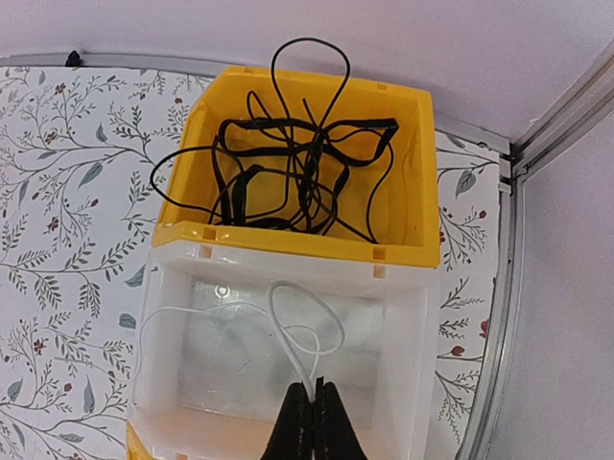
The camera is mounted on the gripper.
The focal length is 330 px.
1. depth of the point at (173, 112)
0.279 metres.
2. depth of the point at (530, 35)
0.187 metres.
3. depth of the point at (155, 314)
0.183 metres.
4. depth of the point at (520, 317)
0.273 metres.
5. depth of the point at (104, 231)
0.242 metres.
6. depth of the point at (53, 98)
0.286 metres.
